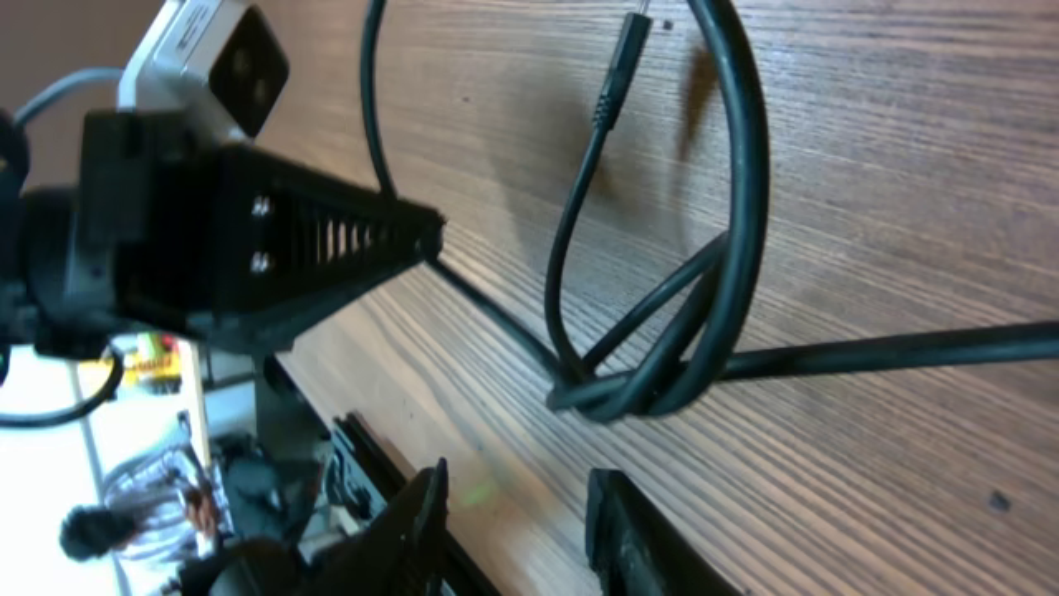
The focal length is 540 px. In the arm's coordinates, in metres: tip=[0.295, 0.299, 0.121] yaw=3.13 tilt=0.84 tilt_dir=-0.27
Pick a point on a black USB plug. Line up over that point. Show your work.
Black USB plug: at (637, 24)
Going straight down, the gripper lands at: (809, 338)
Error right in the picture ~ -0.065 m
Error up in the picture ~ 0.106 m
Picture right, in the arm's axes = (cos(yaw), sin(yaw)) = (cos(3.13), sin(3.13)) = (-1.000, 0.012)
Picture up, in the arm's axes = (-sin(yaw), cos(yaw)) = (-0.012, -1.000)
Move = error right * picture right + error up * picture up = -0.065 * (-1.000, 0.012) + 0.106 * (-0.012, -1.000) = (0.064, -0.107) m
Target = tip + move = (0.295, 0.299) + (0.064, -0.107) = (0.359, 0.192) m
Length of the move = sqrt(0.064**2 + (-0.107)**2) = 0.125 m
Already lined up (within 0.02 m)? 0.125 >= 0.02, so no
